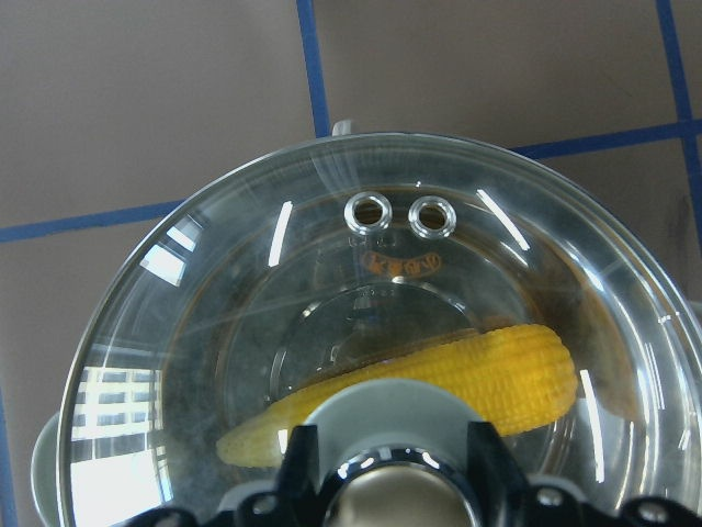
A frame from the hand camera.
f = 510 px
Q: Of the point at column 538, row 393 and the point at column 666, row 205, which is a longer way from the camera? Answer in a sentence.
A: I'd go with the point at column 666, row 205.
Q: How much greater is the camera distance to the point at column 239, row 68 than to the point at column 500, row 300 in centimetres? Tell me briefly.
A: Something like 6.3 centimeters.
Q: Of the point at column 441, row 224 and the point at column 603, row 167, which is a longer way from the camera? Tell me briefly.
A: Farther: the point at column 603, row 167
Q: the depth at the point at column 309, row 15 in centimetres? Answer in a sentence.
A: The depth is 34.1 centimeters.
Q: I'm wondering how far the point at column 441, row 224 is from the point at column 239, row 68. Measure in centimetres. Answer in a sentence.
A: The distance is about 18.5 centimeters.
